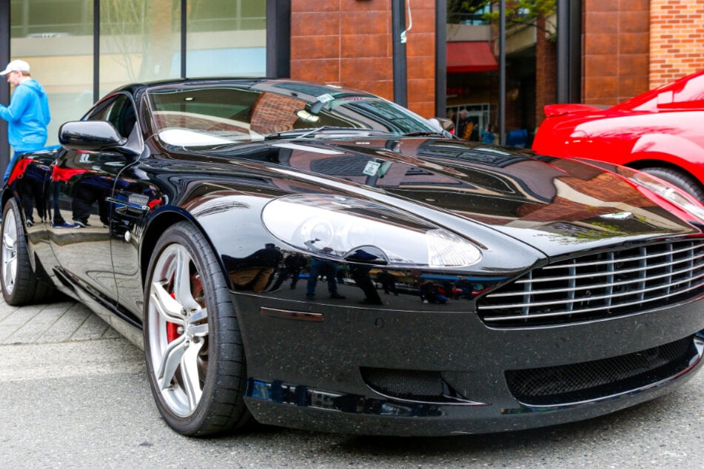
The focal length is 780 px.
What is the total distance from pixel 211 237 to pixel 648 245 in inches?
53.3

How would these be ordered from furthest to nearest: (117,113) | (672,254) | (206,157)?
(117,113), (206,157), (672,254)

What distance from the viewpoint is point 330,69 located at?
9664mm

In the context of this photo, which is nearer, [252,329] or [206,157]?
[252,329]

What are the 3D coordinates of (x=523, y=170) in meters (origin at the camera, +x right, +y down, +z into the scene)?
(0.66, -0.25, 2.99)

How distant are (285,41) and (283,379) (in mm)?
8387

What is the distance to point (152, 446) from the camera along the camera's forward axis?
8.38 ft

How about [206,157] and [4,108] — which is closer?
[206,157]

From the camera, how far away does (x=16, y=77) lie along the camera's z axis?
7.21 metres

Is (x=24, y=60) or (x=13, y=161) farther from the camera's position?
(x=24, y=60)

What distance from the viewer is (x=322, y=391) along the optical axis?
223 centimetres

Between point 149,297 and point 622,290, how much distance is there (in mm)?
1618

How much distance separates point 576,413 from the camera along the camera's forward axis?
7.47 feet

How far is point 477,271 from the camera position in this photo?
2139 millimetres

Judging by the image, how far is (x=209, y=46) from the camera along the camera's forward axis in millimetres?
10680

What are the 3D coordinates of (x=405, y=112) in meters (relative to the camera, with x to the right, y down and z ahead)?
(0.29, -0.66, 4.24)

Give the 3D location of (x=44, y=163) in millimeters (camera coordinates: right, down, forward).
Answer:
(-1742, -400, 4426)

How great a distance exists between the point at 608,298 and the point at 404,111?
2.22 m

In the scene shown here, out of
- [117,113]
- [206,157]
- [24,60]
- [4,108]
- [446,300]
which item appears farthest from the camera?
[24,60]

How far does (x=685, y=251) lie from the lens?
260 centimetres

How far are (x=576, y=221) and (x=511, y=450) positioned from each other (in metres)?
0.73

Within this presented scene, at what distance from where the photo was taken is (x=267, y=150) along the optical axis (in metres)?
3.07

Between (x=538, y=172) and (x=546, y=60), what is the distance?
24.7 ft
